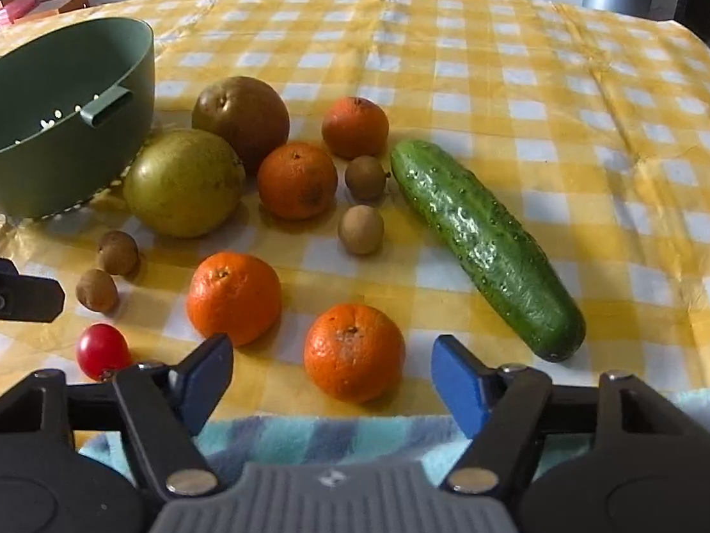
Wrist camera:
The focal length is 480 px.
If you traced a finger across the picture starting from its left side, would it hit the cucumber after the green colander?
yes

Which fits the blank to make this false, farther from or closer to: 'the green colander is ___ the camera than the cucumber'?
closer to

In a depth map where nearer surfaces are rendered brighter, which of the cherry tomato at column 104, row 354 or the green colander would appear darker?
the green colander

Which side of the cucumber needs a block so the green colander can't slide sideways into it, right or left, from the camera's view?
left

